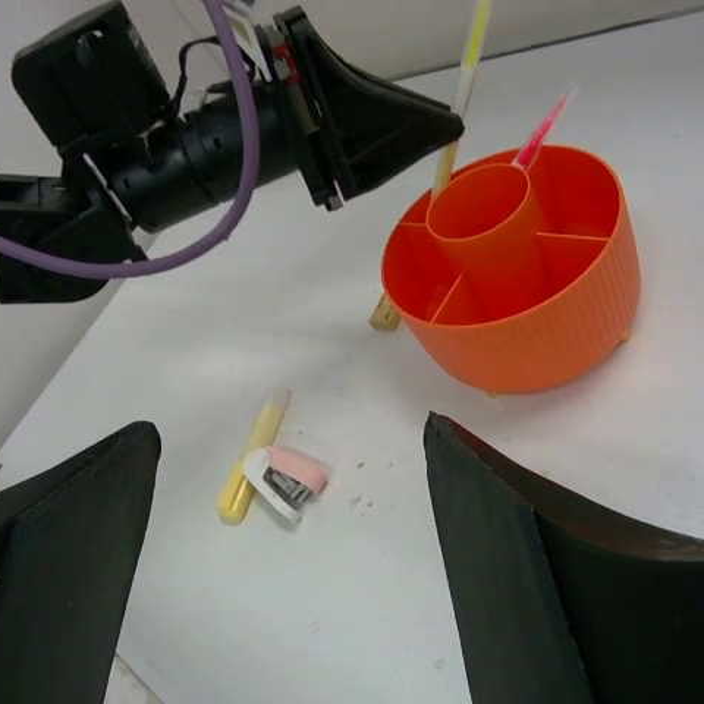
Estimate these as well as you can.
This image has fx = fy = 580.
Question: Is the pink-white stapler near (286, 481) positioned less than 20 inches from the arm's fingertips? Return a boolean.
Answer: true

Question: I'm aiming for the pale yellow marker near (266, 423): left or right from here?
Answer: left

